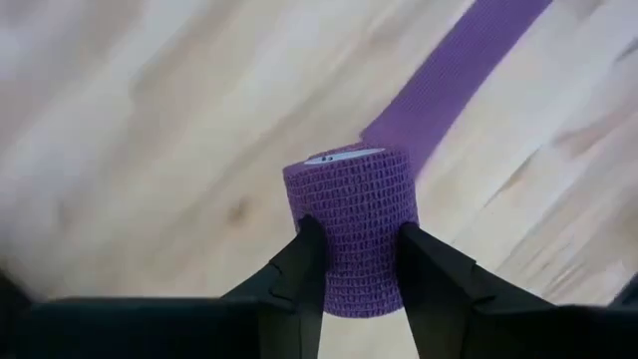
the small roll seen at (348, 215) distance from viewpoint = 10 centimetres.
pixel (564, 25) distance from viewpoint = 30 centimetres.
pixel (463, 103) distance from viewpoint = 29 centimetres.
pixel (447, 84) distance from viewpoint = 29 centimetres.
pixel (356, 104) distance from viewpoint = 28 centimetres.
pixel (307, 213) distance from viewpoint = 11 centimetres.
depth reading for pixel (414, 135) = 29 centimetres.
